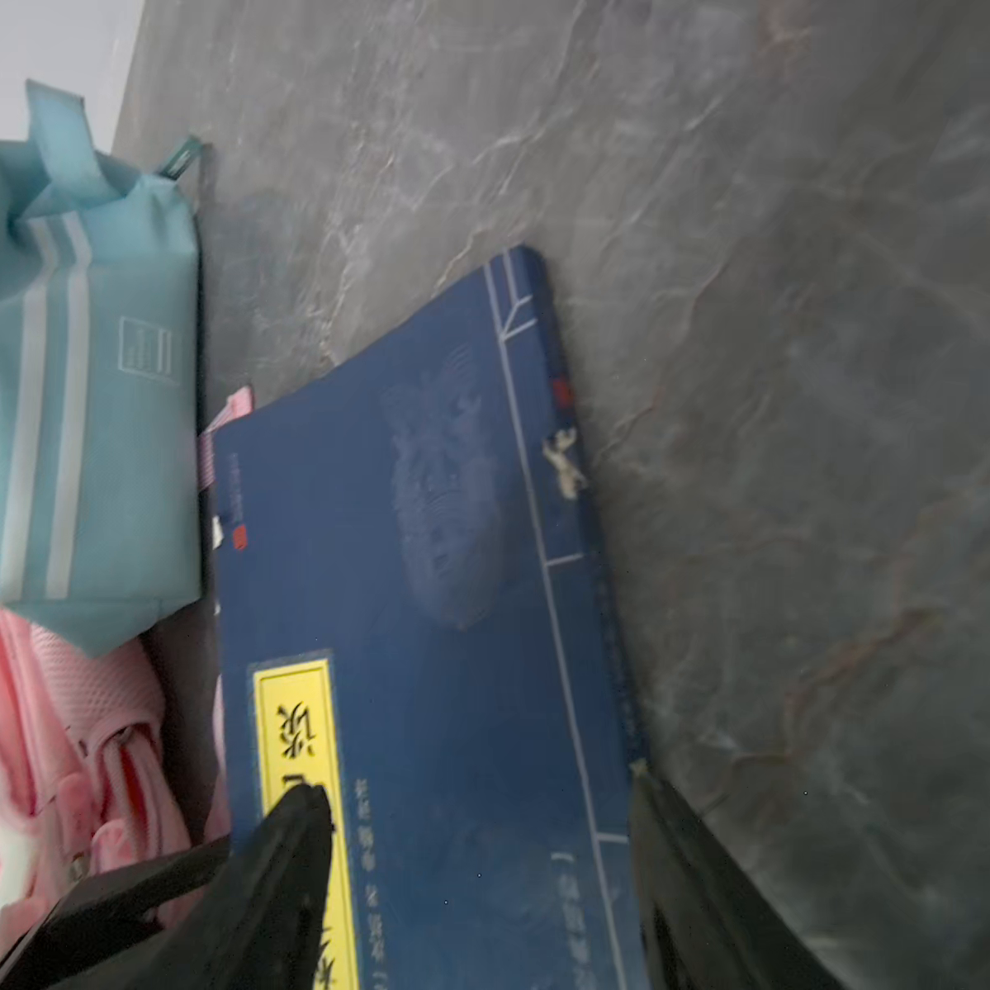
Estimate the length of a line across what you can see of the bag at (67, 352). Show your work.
True size: about 22.3 cm
Edges: (67, 93), (68, 640)
Size in the image = sqrt((68 - 67)^2 + (640 - 93)^2) = 547 px
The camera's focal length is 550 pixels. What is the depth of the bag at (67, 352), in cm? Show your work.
Distance from the camera = focal length * true size / size in the image = 550 * 22.3 / 547 = 22.4 cm
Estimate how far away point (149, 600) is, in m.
0.235
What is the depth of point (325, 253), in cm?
19.7
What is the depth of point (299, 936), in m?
0.081
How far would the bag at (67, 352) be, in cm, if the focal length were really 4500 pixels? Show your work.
Distance from the camera = focal length * true size / size in the image = 4500 * 22.3 / 547 = 183.5 cm
